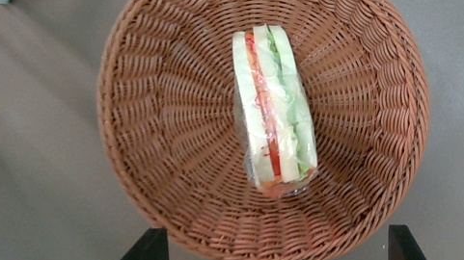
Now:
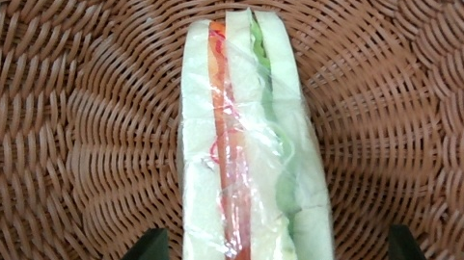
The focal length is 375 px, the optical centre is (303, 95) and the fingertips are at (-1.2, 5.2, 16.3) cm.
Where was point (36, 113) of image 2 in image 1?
[143, 88]
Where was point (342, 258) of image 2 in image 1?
[325, 163]
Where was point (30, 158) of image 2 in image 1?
[142, 115]
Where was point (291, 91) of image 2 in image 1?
[291, 69]
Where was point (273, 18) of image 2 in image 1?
[279, 29]
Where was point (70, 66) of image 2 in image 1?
[159, 60]
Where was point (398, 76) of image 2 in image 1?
[352, 58]
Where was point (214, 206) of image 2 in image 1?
[260, 123]
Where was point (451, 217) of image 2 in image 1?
[384, 135]
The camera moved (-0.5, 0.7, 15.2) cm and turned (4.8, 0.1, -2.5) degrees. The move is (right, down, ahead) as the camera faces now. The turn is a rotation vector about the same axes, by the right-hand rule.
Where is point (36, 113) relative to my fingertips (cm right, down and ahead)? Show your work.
Same point in image 1: (143, 88)
Lens distortion: small
Corrected for the turn = (143, 88) rotated by (-4.8, -0.1, 2.5) degrees = (142, 112)
Disparity in x = 142 - 36 = 106 px
Pixels from centre = 142 - 303 = -161 px
Depth = (focal length * move right - pixels from centre * move ahead) / disparity = (375 * (-0.5) - (-161) * 15.2) / 106 = (-187.5 - (-2447.2)) / 106 = 2259.7 / 106 = 21.3 cm
Right of the camera ≈ -15.4 cm
Down from the camera ≈ 1.0 cm
From the fingertips = (right, down, depth) - fingertips = (-15.4, 1.0, 21.3) - (-1.2, 5.2, 16.3) = (-14.2, -4.2, 5.0) cm
If I closed now, would that point be between the fingertips? no
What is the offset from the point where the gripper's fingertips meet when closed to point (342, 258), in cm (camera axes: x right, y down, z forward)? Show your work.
Same point in image 1: (325, 163)
Lens distortion: small
Corrected for the turn = (325, 163) rotated by (-4.8, -0.1, 2.5) degrees = (321, 197)
Disparity in y = 197 - 258 = -61 px
Pixels from centre = 197 - 95 = 102 px
Depth = (focal length * move down - pixels from centre * move ahead) / disparity = (375 * 0.7 - 102 * 15.2) / (-61) = (262.5 - 1550.4) / (-61) = -1287.9 / (-61) = 21.1 cm
Right of the camera = (x - centre x) * depth / focal length = (342 - 303) * 21.1 / 375 = 2.2 cm
Down from the camera = (y - centre y) * depth / focal length = (258 - 95) * 21.1 / 375 = 9.2 cm
From the fingertips = (right, down, depth) - fingertips = (2.2, 9.2, 21.1) - (-1.2, 5.2, 16.3) = (3.4, 4.0, 4.8) cm
If I closed now, would that point be between the fingertips? no
